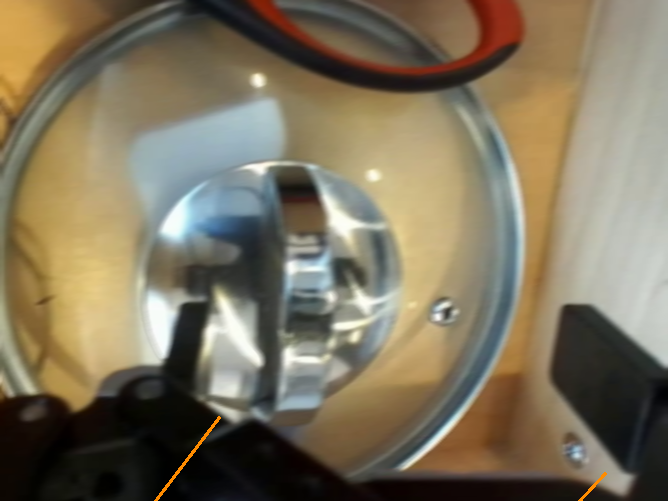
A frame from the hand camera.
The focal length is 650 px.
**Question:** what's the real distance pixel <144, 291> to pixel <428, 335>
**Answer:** 4.2 inches.

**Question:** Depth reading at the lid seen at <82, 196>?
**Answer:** 7.6 inches.

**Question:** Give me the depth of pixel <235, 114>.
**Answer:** 7.3 inches.

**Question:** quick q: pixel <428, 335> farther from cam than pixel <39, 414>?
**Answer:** Yes.

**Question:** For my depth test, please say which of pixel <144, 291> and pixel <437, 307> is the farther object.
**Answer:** Pixel <437, 307>.

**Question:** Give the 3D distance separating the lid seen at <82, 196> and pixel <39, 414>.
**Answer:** 4.2 inches.

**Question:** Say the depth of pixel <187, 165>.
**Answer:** 7.4 inches.

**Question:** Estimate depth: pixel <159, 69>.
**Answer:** 7.4 inches.

